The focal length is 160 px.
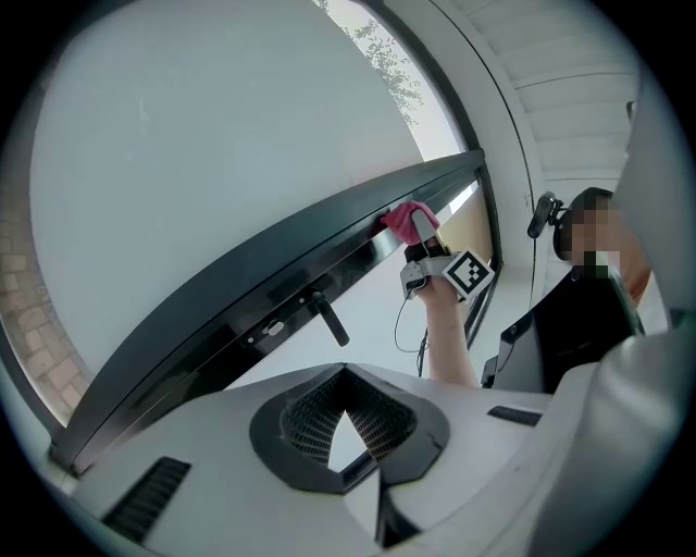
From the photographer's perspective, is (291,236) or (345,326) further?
(345,326)

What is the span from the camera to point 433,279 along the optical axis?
11.21 inches

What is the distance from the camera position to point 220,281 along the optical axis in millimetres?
202

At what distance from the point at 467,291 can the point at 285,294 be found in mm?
298

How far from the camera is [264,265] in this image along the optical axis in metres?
0.235

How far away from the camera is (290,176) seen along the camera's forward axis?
0.993 feet

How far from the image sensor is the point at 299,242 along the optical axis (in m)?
0.264

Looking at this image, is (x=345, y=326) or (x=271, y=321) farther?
(x=345, y=326)

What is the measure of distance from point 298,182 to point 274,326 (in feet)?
0.942

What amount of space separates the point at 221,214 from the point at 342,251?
23.5cm

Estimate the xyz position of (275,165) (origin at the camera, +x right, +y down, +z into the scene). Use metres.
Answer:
(-0.149, -0.224, 0.287)

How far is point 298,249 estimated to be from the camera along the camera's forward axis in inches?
10.35

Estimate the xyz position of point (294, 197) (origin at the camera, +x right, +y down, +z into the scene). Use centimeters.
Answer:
(-10.9, -15.6, 30.6)

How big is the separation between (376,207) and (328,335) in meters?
0.308

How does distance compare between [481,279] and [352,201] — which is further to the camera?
[352,201]

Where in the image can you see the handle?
(325, 319)

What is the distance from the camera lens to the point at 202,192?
223 millimetres

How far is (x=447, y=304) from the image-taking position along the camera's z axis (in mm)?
270
